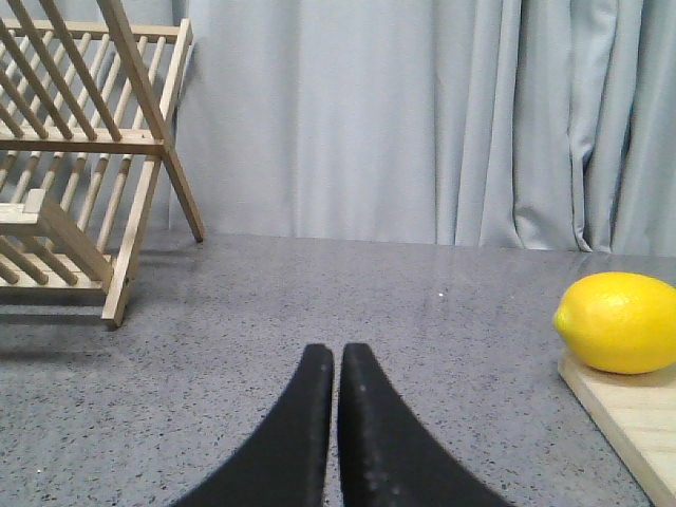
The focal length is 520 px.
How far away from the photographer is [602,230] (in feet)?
2.310

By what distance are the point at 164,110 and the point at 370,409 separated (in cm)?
52.7

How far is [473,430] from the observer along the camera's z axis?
0.311m

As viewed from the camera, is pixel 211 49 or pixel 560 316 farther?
pixel 211 49

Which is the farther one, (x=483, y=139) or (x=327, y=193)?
(x=327, y=193)

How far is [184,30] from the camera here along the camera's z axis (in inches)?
24.75

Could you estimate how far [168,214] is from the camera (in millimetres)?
731

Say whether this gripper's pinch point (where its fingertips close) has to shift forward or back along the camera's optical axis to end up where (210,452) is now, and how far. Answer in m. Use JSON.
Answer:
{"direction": "forward", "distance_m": 0.167}

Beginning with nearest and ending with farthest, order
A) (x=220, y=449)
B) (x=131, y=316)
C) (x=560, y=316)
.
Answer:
1. (x=220, y=449)
2. (x=560, y=316)
3. (x=131, y=316)

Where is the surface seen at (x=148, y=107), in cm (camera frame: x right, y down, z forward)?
(-16.9, -11.1, 46.5)

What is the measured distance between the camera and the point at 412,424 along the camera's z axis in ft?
0.270

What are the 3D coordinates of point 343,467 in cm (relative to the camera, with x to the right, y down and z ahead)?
(0.1, 4.6, 10.2)

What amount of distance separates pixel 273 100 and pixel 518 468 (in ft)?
1.782

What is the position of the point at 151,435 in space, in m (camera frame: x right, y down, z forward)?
(-0.106, 0.115, 0.296)

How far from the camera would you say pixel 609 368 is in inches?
12.89

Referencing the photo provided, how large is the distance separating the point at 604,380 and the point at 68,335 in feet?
1.281

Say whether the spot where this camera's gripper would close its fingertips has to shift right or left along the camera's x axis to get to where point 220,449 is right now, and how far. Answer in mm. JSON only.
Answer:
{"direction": "left", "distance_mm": 64}

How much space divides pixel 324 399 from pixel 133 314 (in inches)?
16.18

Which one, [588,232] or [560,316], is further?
[588,232]

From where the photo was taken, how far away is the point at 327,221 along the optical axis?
73.9 centimetres

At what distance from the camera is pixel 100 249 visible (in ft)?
1.596

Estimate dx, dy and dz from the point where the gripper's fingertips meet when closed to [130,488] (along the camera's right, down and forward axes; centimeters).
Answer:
(-10.1, 9.2, 14.0)

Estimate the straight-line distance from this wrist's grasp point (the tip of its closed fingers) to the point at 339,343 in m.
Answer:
0.304

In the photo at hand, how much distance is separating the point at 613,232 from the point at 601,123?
0.501ft

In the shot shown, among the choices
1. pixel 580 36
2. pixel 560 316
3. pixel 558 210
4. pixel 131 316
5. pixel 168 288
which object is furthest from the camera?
pixel 558 210

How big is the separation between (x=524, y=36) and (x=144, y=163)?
481mm

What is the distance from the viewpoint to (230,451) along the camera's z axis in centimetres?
28.5
